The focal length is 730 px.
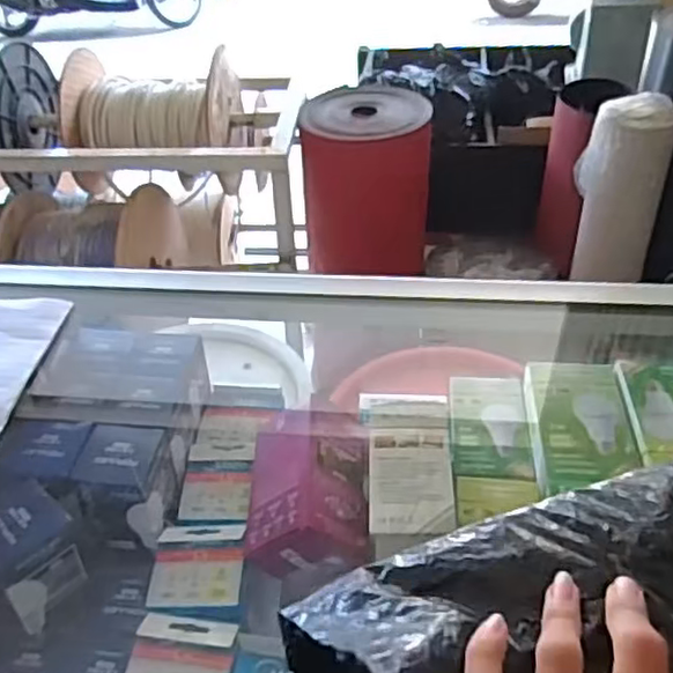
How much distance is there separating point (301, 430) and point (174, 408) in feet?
0.31

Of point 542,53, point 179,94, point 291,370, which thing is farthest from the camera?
point 542,53

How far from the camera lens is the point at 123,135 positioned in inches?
51.50

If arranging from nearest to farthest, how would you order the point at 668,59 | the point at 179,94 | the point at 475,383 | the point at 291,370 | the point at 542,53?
1. the point at 475,383
2. the point at 291,370
3. the point at 668,59
4. the point at 179,94
5. the point at 542,53

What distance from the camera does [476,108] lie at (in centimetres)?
161.5

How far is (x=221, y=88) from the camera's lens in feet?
4.17

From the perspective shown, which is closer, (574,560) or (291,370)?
(574,560)

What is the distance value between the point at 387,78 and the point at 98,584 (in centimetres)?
140.9

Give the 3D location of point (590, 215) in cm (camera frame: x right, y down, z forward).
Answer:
(43.2, -20.7, 126.5)

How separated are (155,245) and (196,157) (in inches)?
7.46

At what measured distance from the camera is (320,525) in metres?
0.47

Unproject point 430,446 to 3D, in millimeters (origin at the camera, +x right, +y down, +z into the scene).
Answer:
(63, 74, 495)

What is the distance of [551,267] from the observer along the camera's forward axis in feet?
4.85

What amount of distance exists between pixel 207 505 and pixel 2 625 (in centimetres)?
15.3

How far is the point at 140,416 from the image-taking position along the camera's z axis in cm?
52.1

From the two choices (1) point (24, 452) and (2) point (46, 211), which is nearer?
(1) point (24, 452)

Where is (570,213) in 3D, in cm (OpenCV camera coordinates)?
(42.3, -22.4, 134.3)

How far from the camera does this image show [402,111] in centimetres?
134.2

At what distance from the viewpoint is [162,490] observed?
0.51 m

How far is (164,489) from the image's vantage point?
1.683 ft

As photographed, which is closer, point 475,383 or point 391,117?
point 475,383

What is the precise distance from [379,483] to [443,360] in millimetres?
406

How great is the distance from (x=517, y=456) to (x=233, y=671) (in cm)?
23.5
